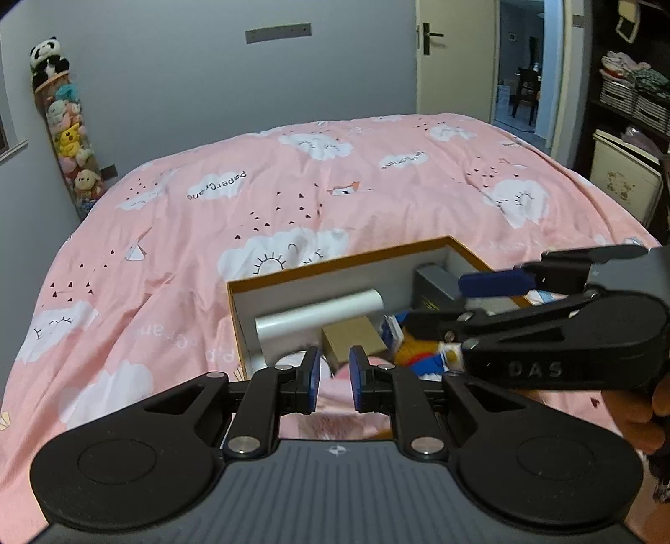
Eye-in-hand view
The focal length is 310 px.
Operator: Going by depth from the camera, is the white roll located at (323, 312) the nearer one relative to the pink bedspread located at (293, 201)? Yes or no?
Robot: Yes.
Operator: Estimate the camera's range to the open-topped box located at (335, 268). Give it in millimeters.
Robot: 368 mm.
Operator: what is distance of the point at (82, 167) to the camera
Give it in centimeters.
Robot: 143.7 cm.
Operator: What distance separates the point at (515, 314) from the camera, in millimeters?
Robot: 112 mm.
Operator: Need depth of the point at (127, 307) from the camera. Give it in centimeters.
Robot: 42.1 cm.
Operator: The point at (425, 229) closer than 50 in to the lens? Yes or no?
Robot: Yes.
